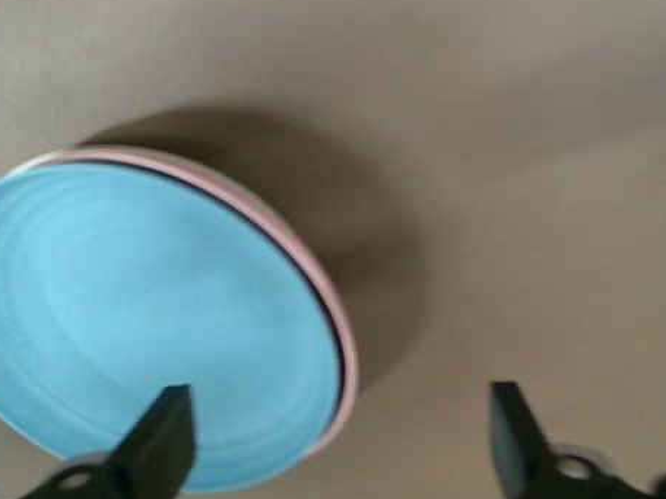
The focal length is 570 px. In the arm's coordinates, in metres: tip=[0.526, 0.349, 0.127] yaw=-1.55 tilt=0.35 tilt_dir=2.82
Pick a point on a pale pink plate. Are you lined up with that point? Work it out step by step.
Pale pink plate: at (348, 364)
Going straight down, the gripper lands at: (388, 197)
Error right in the picture ≈ -0.012 m
Error up in the picture ≈ -0.056 m
Picture right, in the arm's axes = (cos(yaw), sin(yaw)) = (cos(-1.55), sin(-1.55)) = (0.021, -1.000)
Picture up, in the arm's axes = (-sin(yaw), cos(yaw)) = (1.000, 0.021)
Move = error right × picture right + error up × picture up = -0.012 × (0.021, -1.000) + (-0.056) × (1.000, 0.021) = (-0.056, 0.011) m
Goal = tip + move = (0.526, 0.349) + (-0.056, 0.011) = (0.470, 0.360) m
Length of the move = √((-0.056)² + 0.011²) = 0.057 m
Lined up (within 0.02 m)? 0.057 ≥ 0.02, so no
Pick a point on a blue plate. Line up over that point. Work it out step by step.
Blue plate: at (132, 320)
Going straight down, the gripper lands at: (388, 197)
Error right in the picture ≈ -0.136 m
Error up in the picture ≈ -0.068 m
Picture right, in the arm's axes = (cos(yaw), sin(yaw)) = (cos(-1.55), sin(-1.55)) = (0.021, -1.000)
Picture up, in the arm's axes = (-sin(yaw), cos(yaw)) = (1.000, 0.021)
Move = error right × picture right + error up × picture up = -0.136 × (0.021, -1.000) + (-0.068) × (1.000, 0.021) = (-0.071, 0.135) m
Goal = tip + move = (0.526, 0.349) + (-0.071, 0.135) = (0.455, 0.484) m
Length of the move = √((-0.071)² + 0.135²) = 0.153 m
Already lined up (within 0.02 m)? 0.153 ≥ 0.02, so no
